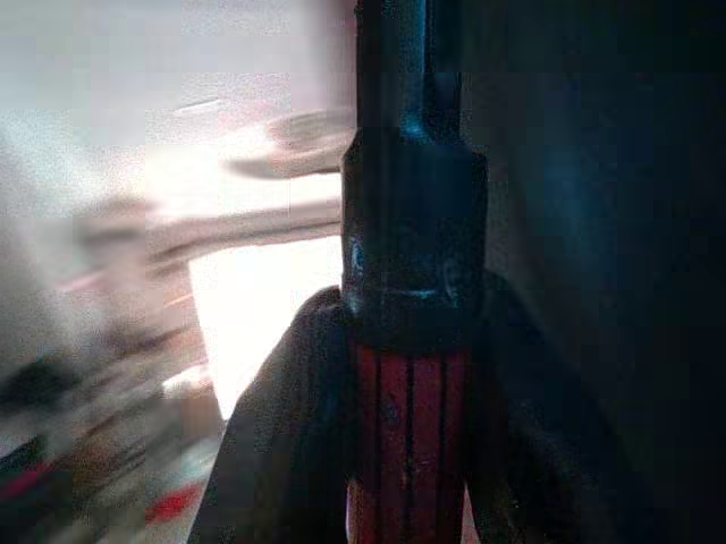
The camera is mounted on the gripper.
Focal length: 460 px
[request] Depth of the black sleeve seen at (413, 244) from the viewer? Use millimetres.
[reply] around 66 mm
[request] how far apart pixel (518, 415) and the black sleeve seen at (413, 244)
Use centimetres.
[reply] around 2.7 cm
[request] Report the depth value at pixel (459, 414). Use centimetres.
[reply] around 7.2 cm
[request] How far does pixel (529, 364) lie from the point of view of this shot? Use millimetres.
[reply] around 67 mm
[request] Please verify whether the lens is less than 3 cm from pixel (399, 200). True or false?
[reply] false
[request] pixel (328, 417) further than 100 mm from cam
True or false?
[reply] false
